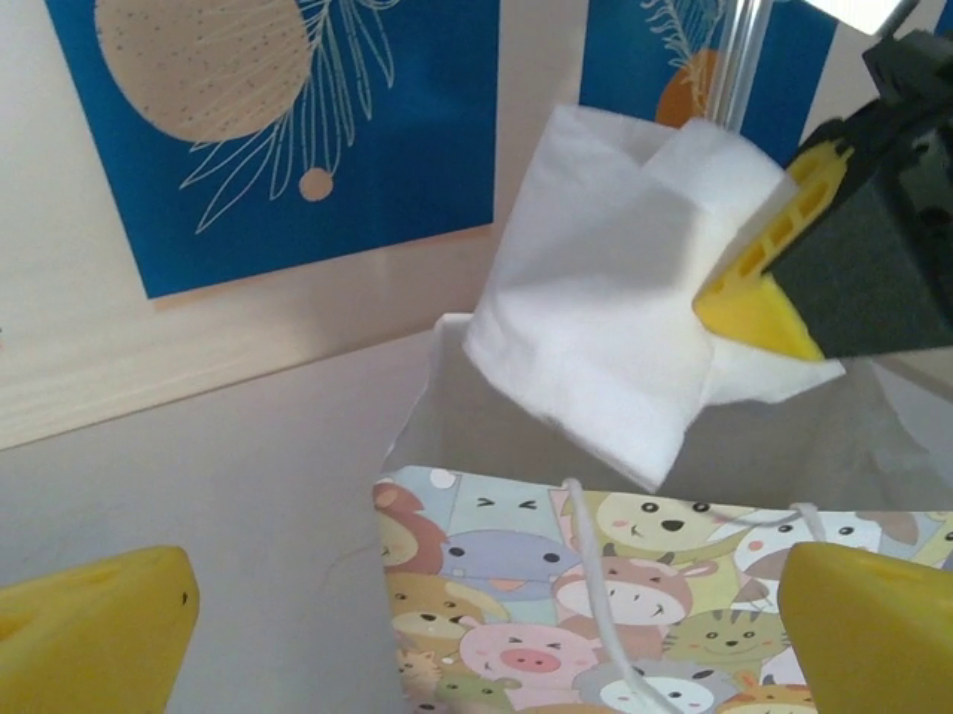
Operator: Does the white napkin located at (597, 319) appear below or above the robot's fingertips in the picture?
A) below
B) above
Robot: B
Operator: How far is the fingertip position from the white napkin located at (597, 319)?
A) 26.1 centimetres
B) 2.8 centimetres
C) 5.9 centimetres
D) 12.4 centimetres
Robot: D
